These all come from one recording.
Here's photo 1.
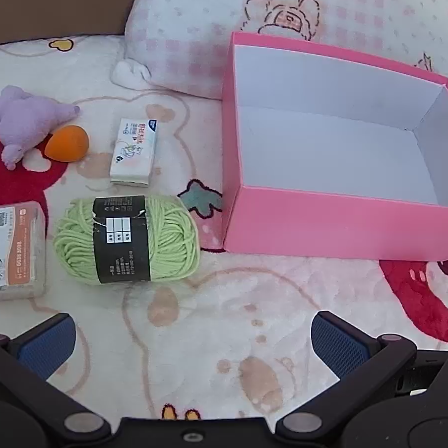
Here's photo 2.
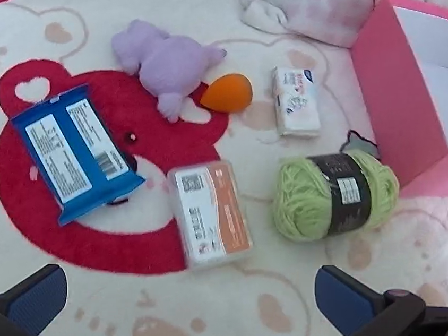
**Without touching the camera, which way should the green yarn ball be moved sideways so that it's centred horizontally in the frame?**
left

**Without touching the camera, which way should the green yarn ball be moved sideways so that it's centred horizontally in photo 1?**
right

